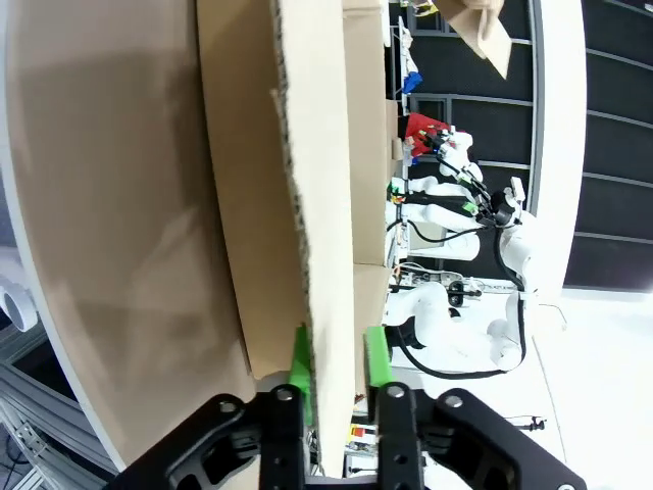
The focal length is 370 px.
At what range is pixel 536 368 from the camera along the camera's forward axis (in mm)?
3506

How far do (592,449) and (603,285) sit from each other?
10.351 ft

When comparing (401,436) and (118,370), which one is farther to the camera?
(118,370)

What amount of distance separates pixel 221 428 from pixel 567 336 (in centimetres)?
500.2

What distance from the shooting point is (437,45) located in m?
4.126

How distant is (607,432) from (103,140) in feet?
13.100

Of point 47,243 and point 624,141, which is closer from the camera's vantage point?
point 47,243

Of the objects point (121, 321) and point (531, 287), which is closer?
point (121, 321)

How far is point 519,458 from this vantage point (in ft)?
0.243

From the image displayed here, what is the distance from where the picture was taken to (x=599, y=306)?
14.367 feet

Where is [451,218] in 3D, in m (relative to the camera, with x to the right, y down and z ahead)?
(0.751, -0.190, 2.131)

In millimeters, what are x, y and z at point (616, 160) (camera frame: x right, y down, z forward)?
(3969, -1228, 3838)

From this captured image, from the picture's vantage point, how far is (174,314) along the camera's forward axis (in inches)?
8.45

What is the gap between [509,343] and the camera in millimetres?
1152

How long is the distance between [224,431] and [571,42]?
528.0 centimetres

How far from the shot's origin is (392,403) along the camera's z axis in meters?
0.103

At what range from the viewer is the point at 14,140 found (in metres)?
0.101

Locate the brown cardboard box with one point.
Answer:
(254,203)
